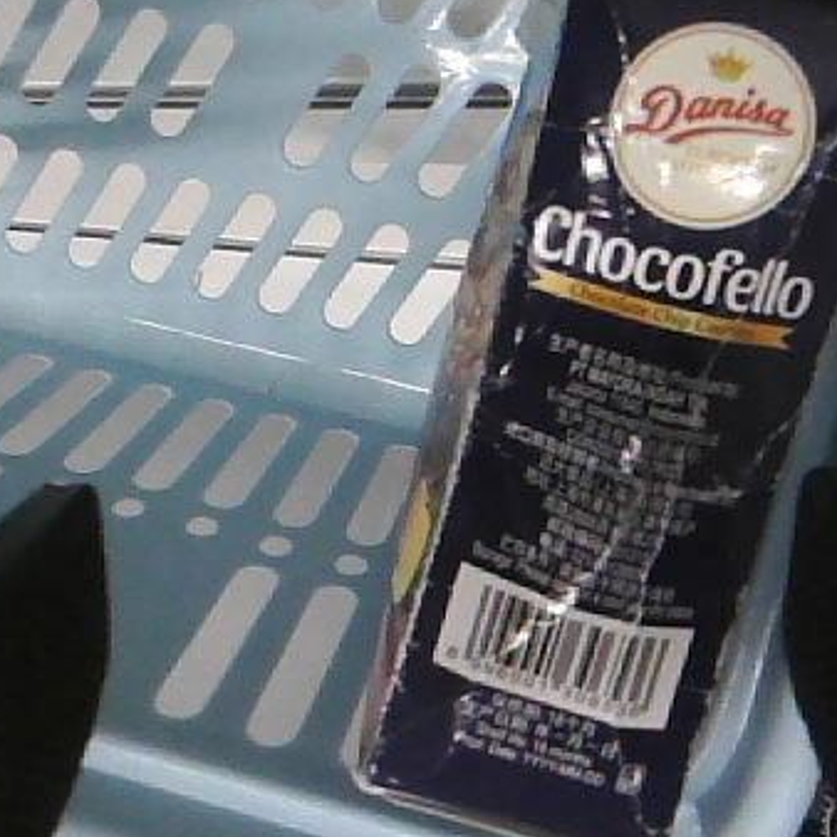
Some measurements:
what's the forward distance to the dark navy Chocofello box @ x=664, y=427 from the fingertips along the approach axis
1.9 centimeters.
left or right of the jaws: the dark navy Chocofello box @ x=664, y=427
Right.
